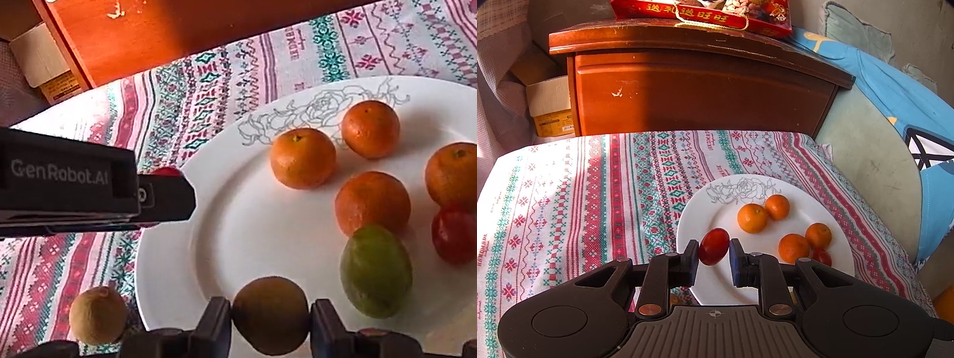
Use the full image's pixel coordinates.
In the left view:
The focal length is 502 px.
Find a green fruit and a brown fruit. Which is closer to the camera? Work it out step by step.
Green fruit: pixel (376, 271), depth ≈ 17.5 cm
Brown fruit: pixel (271, 323), depth ≈ 13.7 cm
Depths: 13.7 < 17.5
Closer: brown fruit
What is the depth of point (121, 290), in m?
0.251
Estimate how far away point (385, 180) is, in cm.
20.5
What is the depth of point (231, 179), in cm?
27.5
